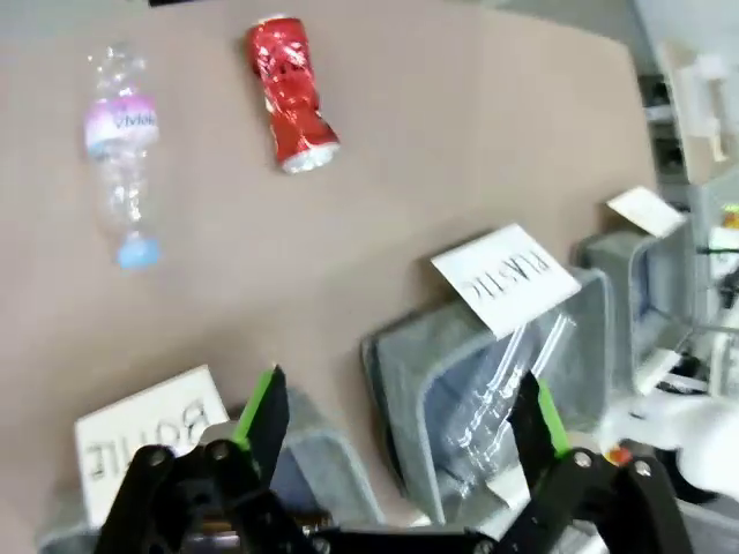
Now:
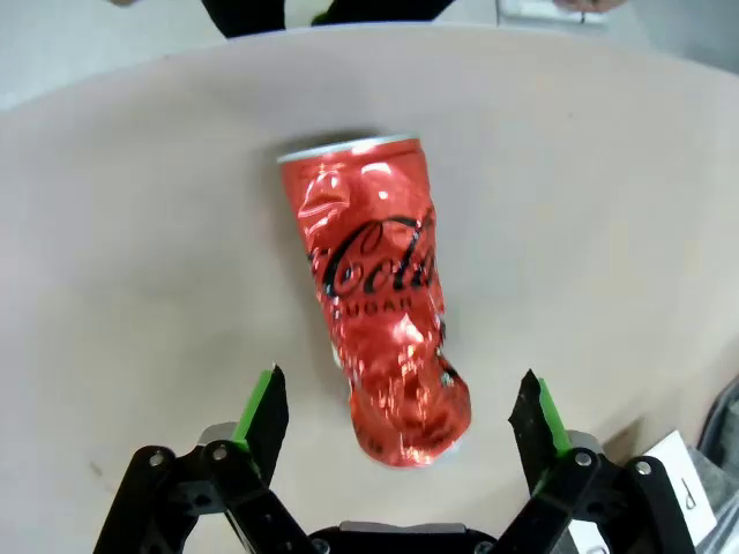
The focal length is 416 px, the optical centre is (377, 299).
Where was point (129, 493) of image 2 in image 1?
on the gripper
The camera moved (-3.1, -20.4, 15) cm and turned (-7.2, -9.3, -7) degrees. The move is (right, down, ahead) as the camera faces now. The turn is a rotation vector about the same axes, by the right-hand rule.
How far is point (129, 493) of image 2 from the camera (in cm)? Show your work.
Same point in image 1: it moves with the camera, so can't triangulate
Estimated depth: about 7.8 cm
